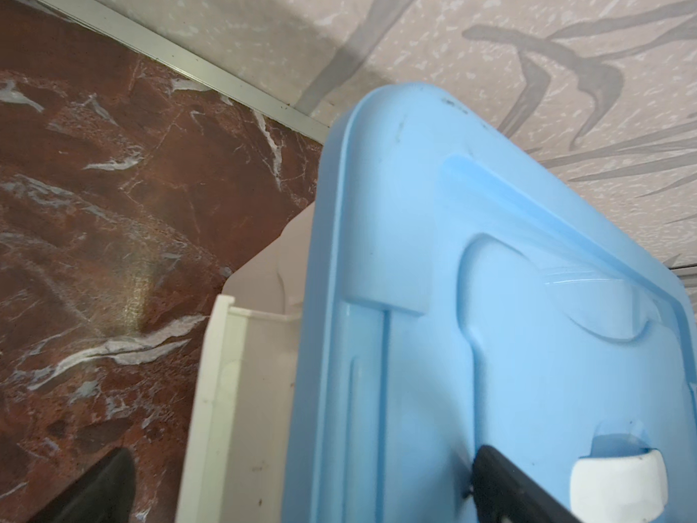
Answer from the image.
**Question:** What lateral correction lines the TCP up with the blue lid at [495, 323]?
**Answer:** Looks like 65 mm right.

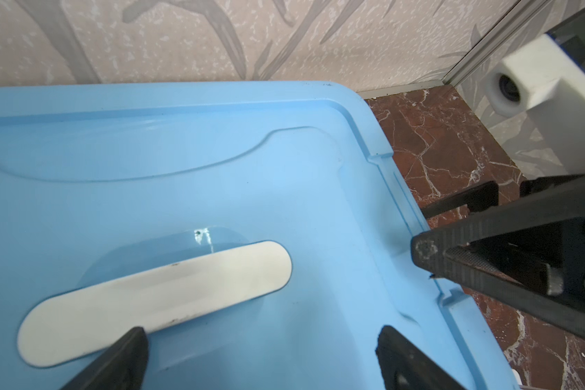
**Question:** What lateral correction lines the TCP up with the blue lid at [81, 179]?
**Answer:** Looks like 95 mm left.

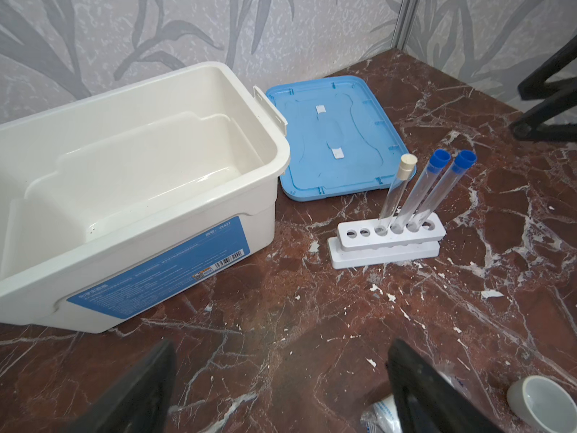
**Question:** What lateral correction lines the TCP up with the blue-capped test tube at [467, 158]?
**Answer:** Looks like 184 mm right.

